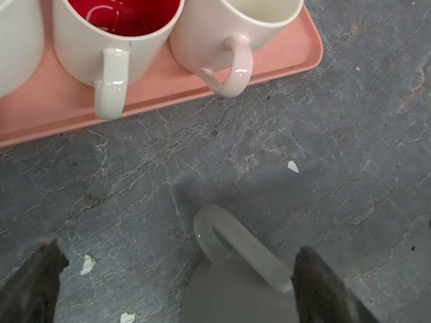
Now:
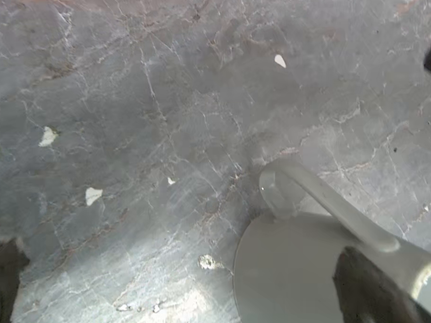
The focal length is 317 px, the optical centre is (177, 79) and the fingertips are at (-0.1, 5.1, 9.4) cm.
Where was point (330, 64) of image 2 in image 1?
[341, 165]
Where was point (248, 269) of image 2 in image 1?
out of view
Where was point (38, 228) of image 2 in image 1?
out of view
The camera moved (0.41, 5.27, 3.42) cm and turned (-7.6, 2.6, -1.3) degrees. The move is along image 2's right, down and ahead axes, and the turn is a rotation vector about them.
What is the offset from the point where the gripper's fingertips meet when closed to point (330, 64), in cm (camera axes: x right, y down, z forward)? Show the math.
Match in image 1: (341, 165)
Lens distortion: small, but non-square pixels can throw off triangulation
Depth ≈ 29.4 cm
Right of the camera = (x - centre x) · depth / focal length = (330 - 177) · 29.4 / 317 = 14.2 cm
Down from the camera = (y - centre y) · depth / focal length = (64 - 79) · 29.4 / 317 = -1.4 cm
From the fingertips = (right, down, depth) - fingertips = (14.2, -1.4, 29.4) - (-0.1, 5.1, 9.4) = (14.3, -6.5, 20.0) cm
Between the fingers? no
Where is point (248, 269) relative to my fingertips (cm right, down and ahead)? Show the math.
Match in image 1: out of view, so can't triangulate
Depth ≈ 19.6 cm
Right of the camera ≈ 4.4 cm
Down from the camera ≈ 11.0 cm
From the fingertips = (right, down, depth) - fingertips = (4.4, 11.0, 19.6) - (-0.1, 5.1, 9.4) = (4.5, 5.9, 10.2) cm
Between the fingers? no
